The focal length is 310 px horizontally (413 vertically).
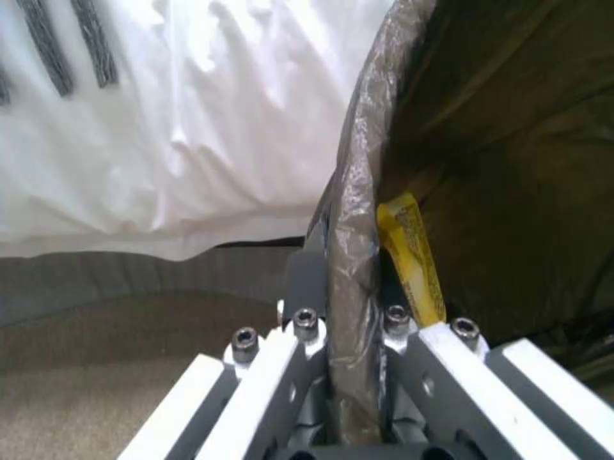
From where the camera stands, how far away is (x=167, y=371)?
615mm

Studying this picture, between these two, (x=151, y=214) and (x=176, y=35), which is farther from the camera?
(x=151, y=214)

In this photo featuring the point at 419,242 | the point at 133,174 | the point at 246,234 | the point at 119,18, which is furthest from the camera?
the point at 246,234

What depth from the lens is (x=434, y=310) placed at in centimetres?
21.1

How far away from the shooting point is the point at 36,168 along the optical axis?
330mm

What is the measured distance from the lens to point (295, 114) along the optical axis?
328mm

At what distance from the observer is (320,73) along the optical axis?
31.1cm

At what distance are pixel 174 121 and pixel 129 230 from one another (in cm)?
15.8

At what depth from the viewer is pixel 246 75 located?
30.7 cm

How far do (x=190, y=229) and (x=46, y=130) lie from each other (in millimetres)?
166

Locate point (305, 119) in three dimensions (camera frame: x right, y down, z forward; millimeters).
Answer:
(1, -91, 332)

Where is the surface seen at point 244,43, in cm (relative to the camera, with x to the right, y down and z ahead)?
(-5.8, -13.6, 29.7)

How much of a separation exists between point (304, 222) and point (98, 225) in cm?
26.7

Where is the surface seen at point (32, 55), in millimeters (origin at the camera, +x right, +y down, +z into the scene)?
(-254, -124, 287)

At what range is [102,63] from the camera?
29.2 centimetres

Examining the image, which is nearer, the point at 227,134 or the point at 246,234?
the point at 227,134

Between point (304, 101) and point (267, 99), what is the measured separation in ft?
0.127

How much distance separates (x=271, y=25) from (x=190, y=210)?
0.187 metres

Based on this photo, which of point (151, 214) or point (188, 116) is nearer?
point (188, 116)

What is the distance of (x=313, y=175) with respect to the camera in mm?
371

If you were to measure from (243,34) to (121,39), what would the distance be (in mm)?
113

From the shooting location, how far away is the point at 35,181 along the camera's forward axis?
335 mm

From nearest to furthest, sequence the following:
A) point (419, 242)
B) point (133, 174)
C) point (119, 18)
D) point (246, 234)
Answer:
1. point (419, 242)
2. point (119, 18)
3. point (133, 174)
4. point (246, 234)
